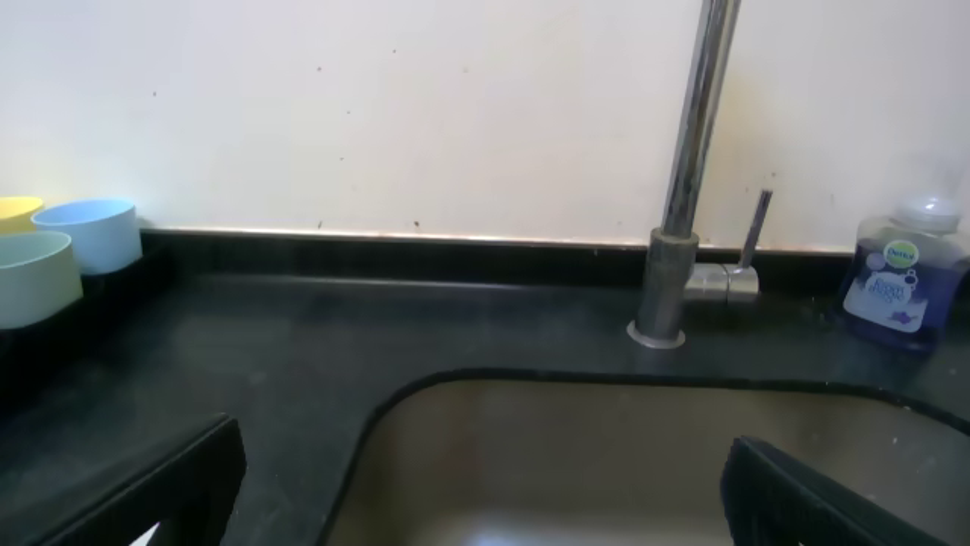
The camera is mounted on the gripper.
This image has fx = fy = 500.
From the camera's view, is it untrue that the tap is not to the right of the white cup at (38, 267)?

yes

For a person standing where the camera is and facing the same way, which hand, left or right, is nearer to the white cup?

left

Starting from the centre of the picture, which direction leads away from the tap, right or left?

left

